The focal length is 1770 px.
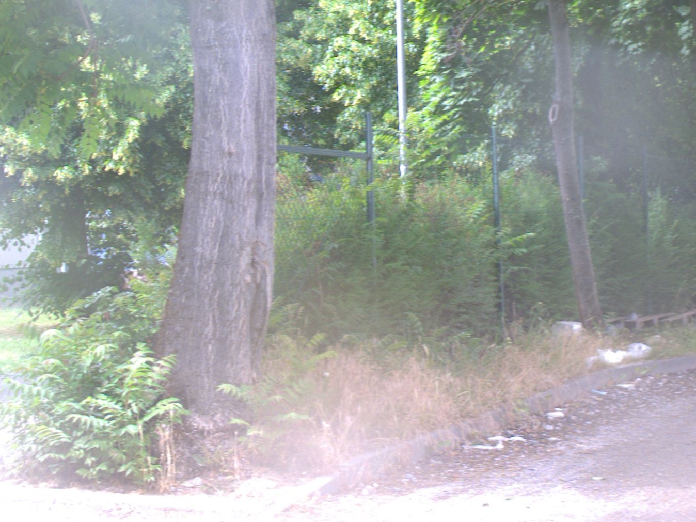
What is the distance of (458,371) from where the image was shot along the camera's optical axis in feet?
39.0

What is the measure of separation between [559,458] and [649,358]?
14.7ft

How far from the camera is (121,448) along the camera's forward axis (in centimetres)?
931

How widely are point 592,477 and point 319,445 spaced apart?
5.21 ft

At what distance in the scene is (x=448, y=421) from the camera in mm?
10853

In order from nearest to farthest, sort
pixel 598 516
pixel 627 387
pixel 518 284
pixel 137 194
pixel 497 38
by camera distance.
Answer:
pixel 598 516
pixel 627 387
pixel 518 284
pixel 497 38
pixel 137 194

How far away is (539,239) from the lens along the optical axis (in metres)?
15.9

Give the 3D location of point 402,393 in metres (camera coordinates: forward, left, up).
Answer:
(10.50, -0.32, -0.78)

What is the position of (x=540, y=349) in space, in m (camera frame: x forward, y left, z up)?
(13.98, -1.52, -0.70)

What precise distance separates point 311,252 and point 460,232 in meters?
2.58

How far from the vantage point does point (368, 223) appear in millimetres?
12674

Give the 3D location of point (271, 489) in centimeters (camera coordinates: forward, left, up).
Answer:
(910, 39, -117)

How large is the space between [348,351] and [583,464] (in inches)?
81.6

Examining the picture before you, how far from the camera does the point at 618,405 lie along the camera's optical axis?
1342 cm

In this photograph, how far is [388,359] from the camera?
10.8 metres

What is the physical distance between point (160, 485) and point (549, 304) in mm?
7801

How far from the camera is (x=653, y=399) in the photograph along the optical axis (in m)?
13.7

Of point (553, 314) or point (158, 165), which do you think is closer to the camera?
point (553, 314)

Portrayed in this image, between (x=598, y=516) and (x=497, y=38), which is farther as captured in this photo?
(x=497, y=38)

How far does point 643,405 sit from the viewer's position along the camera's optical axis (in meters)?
13.3

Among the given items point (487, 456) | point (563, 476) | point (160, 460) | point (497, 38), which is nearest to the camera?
point (160, 460)

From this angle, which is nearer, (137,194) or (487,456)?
(487,456)

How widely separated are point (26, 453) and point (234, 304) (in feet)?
4.77
